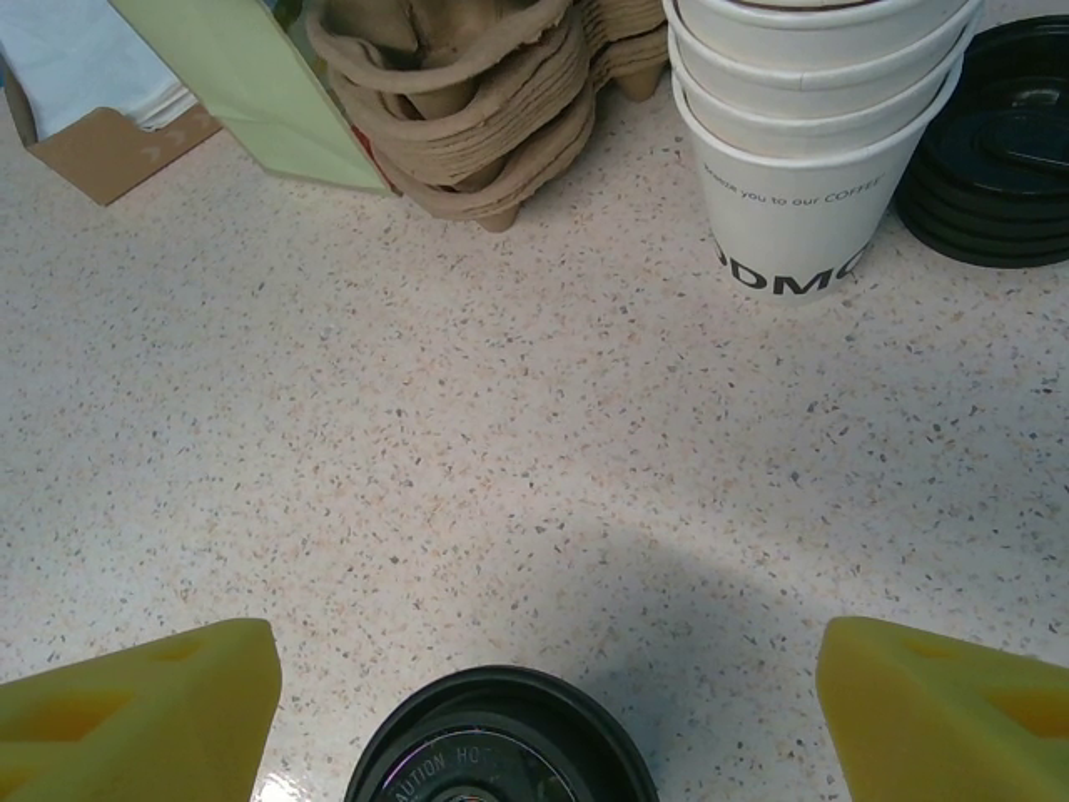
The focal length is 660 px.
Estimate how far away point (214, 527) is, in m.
0.338
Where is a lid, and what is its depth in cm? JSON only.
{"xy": [498, 734], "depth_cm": 16.6}
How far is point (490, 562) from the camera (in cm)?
29.2
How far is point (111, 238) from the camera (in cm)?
45.0
